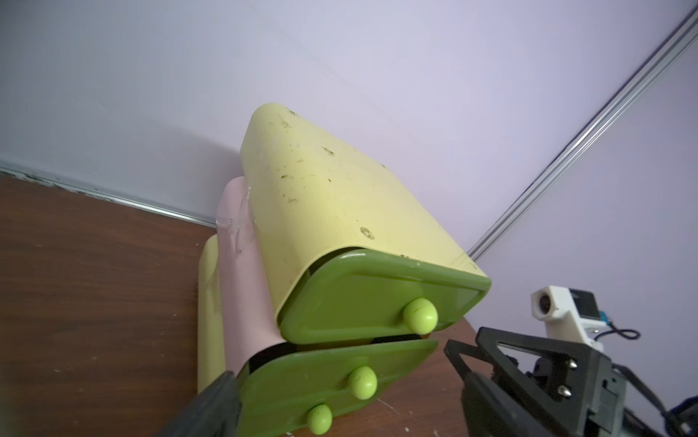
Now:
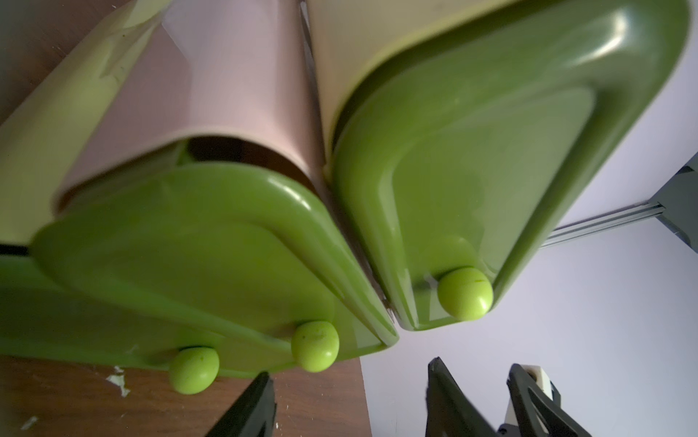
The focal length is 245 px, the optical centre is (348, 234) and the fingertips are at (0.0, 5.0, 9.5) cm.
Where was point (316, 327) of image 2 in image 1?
[354, 374]
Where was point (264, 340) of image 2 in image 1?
[339, 391]
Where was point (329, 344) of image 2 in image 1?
[366, 380]
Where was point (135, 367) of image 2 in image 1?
[295, 429]
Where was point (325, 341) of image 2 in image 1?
[362, 379]
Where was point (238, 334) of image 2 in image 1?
[322, 396]
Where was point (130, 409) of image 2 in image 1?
out of view
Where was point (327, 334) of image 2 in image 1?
[361, 376]
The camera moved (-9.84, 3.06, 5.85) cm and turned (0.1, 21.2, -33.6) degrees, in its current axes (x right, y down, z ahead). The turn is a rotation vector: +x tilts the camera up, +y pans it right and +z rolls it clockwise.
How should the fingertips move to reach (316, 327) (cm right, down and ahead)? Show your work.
Same point in image 1: (354, 374)
Lens distortion: small, but non-square pixels can throw off triangulation
Depth ≈ 11.8 cm
Right of the camera ≈ -1.6 cm
Down from the camera ≈ 4.2 cm
Offset = (right, down, depth) − fingertips = (-1.6, 4.2, 11.8) − (0.0, 5.0, 9.5) = (-1.6, -0.8, 2.3) cm
Between the fingers? no
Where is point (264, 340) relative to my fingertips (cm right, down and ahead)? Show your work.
Same point in image 1: (339, 391)
Lens distortion: small, but non-square pixels can throw off triangulation
Depth ≈ 12.8 cm
Right of the camera ≈ -4.4 cm
Down from the camera ≈ 5.2 cm
Offset = (right, down, depth) − fingertips = (-4.4, 5.2, 12.8) − (0.0, 5.0, 9.5) = (-4.4, 0.2, 3.3) cm
Between the fingers? no
